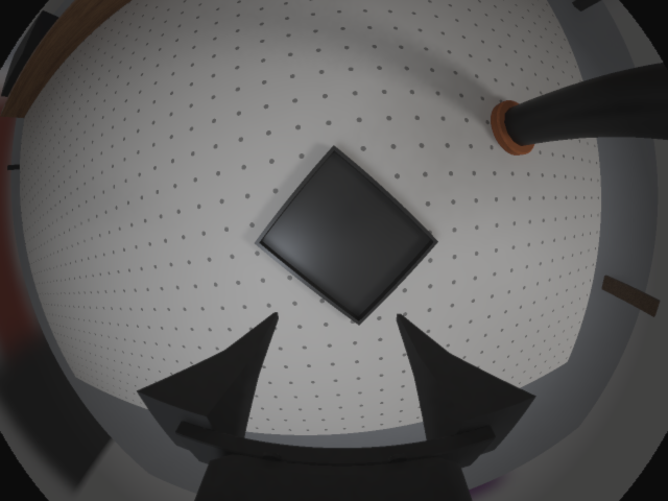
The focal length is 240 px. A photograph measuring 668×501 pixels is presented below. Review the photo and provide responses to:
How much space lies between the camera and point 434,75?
0.255m

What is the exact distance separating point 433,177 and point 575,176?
35.3cm

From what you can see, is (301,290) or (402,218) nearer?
(402,218)

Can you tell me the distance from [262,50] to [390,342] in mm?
493

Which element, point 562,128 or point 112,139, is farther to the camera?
point 112,139

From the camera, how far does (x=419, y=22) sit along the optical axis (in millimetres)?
229

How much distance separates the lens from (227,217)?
30.6 centimetres

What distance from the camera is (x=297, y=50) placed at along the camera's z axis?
0.248 metres

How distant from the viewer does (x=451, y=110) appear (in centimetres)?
26.7

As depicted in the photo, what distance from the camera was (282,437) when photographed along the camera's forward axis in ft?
4.513

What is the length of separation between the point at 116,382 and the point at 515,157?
1.109 m

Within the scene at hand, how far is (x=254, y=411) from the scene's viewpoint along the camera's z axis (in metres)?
0.399

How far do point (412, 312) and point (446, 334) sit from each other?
3.28 inches

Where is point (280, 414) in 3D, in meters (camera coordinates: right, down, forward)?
(-0.111, 0.340, 0.398)

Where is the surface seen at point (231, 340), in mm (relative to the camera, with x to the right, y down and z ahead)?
(-174, 153, 354)

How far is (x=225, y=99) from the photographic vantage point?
26.5cm
